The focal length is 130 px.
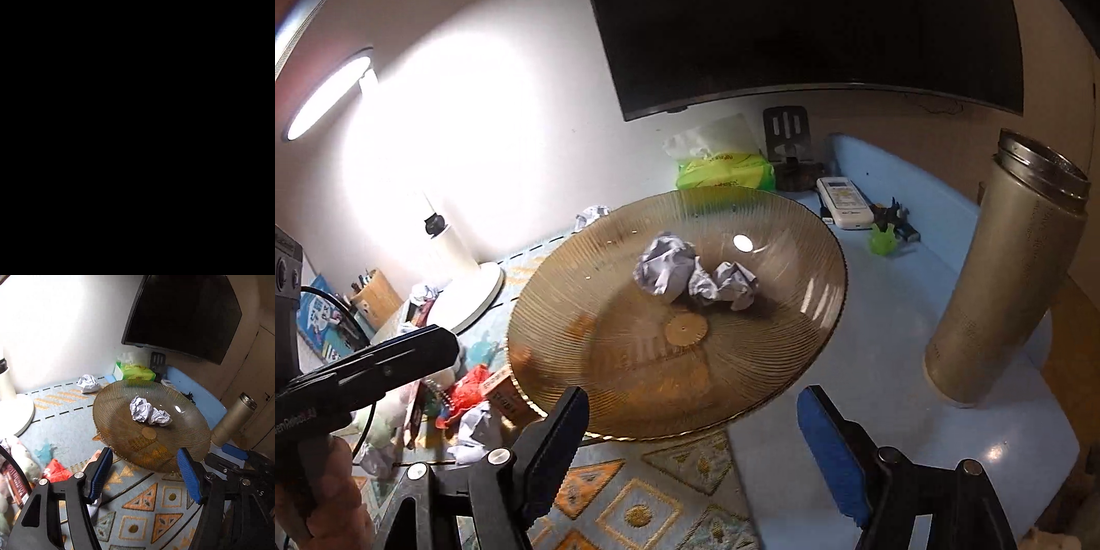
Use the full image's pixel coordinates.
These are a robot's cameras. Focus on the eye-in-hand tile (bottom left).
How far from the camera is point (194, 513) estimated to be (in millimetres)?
186

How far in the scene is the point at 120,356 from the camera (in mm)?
419

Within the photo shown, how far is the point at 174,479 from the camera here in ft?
0.789

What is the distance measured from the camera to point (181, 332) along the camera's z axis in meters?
0.389

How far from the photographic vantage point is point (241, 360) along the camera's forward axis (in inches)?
60.45

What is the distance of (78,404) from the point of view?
1.073 ft

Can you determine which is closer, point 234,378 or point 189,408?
point 189,408

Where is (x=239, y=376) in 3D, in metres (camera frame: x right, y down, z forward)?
(1.765, -0.640, 1.696)

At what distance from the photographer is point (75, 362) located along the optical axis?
1.184ft

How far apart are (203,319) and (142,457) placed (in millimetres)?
572

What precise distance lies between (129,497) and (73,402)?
0.275m

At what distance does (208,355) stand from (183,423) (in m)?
0.554

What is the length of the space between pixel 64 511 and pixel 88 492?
16.6 cm

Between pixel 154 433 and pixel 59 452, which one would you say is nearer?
pixel 59 452

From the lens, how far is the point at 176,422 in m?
0.354

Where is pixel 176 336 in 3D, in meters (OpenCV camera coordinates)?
(0.134, -0.270, 0.390)

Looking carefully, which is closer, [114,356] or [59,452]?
[59,452]
